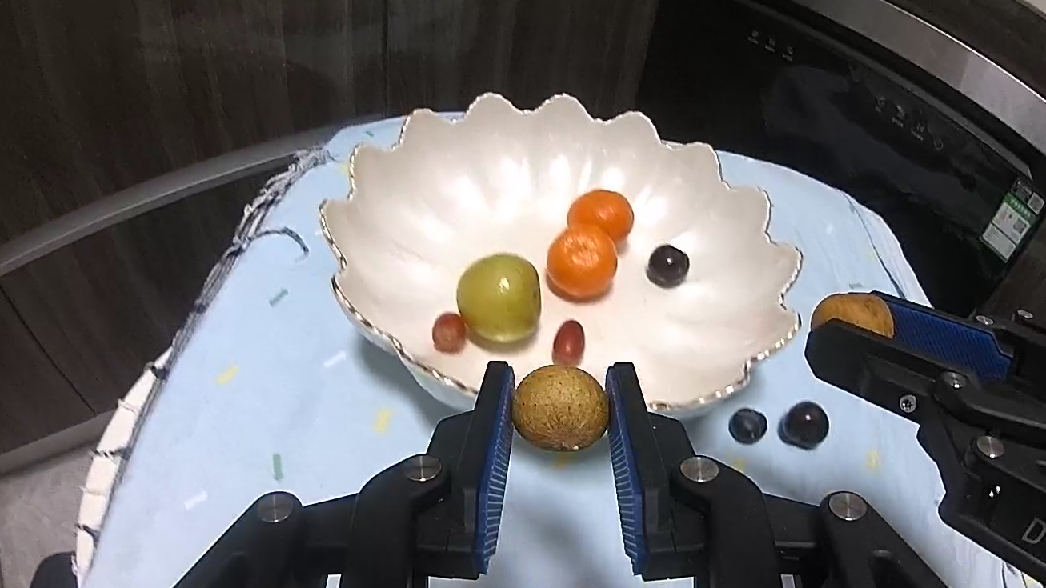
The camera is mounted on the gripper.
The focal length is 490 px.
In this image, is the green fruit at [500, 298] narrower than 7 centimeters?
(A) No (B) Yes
(B)

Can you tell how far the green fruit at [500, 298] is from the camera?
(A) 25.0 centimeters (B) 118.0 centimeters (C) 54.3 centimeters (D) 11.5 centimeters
(A)

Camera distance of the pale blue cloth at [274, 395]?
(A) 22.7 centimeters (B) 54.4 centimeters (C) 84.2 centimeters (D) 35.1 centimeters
(A)

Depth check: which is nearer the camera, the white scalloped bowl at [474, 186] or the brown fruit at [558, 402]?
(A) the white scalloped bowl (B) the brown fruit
(B)

